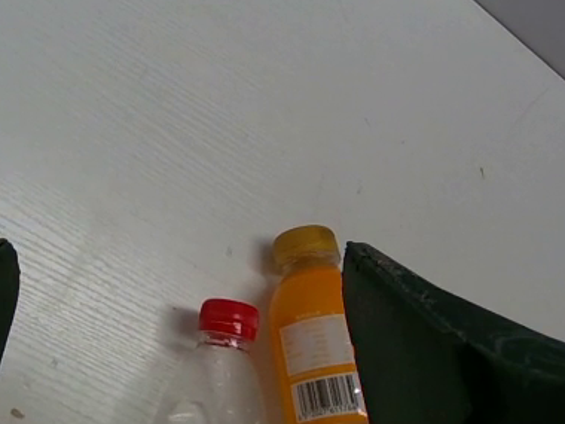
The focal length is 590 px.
Q1. What's the depth of point (139, 18) in this frame?
A1. roughly 36.8cm

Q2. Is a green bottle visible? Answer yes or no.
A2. no

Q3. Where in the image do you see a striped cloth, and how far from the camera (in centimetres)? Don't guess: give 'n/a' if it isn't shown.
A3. n/a

